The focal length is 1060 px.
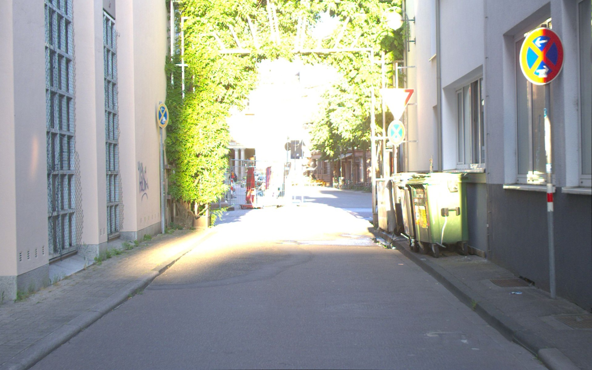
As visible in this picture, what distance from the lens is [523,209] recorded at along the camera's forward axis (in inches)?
537

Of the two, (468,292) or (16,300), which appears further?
(468,292)

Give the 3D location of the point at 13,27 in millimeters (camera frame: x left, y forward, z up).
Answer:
(3124, 11776, 1700)

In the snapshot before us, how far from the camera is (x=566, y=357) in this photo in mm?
8331

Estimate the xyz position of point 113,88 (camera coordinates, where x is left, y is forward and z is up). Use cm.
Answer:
(303, 1768, 155)

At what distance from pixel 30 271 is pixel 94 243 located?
496 centimetres

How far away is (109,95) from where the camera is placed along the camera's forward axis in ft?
57.4

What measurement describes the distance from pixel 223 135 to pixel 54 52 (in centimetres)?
1222

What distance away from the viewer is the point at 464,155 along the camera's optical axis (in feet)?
67.8

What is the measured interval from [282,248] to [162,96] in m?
5.51

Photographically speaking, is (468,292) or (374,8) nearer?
(468,292)

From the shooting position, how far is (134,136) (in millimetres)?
21425

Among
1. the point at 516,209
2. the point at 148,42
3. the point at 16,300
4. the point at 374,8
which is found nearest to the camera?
the point at 16,300

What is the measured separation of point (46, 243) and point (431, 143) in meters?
13.1

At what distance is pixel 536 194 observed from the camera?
1278 cm

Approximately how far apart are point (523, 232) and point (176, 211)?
47.3ft

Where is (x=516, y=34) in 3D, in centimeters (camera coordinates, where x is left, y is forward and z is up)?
(-294, 1399, 192)

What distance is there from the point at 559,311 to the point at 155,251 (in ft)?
34.1

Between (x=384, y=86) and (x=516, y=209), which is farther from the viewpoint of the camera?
(x=384, y=86)

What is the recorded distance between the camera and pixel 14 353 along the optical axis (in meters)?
8.50

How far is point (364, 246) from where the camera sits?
21.5 meters

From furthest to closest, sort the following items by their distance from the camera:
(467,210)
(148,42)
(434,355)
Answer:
(148,42)
(467,210)
(434,355)

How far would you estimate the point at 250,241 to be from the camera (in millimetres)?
22469
